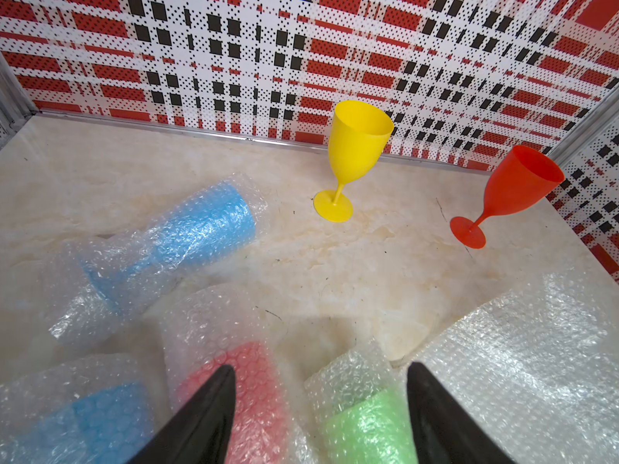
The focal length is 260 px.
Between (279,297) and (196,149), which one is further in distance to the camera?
(196,149)

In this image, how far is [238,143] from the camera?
52.9cm

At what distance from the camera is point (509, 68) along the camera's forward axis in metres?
0.526

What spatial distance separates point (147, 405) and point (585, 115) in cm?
99.5

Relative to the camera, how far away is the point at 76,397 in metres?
0.192

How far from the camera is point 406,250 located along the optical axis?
453mm

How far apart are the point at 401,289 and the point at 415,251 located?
8.6cm

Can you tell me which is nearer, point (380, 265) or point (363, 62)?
point (380, 265)

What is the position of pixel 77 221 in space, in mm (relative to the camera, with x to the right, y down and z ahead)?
(-309, -13, 361)

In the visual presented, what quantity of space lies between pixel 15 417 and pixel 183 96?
0.497m

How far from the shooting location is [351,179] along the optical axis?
40.1cm

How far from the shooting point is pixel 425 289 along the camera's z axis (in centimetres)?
41.2

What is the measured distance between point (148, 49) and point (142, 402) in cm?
49.4

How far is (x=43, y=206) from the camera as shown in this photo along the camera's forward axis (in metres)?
0.364

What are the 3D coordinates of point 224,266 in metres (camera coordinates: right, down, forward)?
(-0.116, 0.045, 0.366)

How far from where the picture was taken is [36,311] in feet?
0.956
